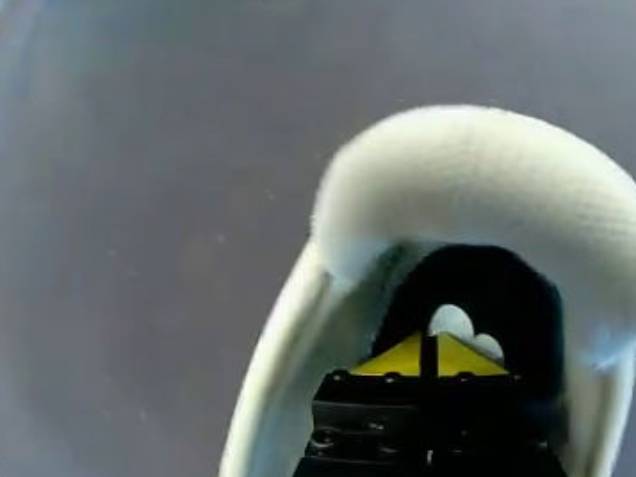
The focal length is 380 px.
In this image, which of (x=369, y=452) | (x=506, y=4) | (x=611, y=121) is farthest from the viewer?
(x=506, y=4)

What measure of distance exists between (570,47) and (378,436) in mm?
190

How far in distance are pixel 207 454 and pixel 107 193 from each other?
0.477 ft

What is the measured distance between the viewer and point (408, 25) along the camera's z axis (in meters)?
0.161

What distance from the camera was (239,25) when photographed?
0.188 m

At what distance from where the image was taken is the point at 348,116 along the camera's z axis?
16.1 centimetres

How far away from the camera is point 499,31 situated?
14.9 centimetres

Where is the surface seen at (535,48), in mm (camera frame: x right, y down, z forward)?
(101, -93, 142)

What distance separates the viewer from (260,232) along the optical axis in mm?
163

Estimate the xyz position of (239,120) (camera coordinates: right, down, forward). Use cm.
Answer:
(-4.1, -5.6, 17.6)

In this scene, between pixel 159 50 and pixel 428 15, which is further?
pixel 159 50

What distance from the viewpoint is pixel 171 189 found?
0.180m

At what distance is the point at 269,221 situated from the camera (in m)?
0.163

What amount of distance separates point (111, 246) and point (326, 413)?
163 mm

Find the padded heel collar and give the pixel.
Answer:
[496,198]

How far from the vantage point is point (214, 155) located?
0.176 metres

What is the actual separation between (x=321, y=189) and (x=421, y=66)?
0.241ft

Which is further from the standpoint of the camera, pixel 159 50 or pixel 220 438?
pixel 159 50
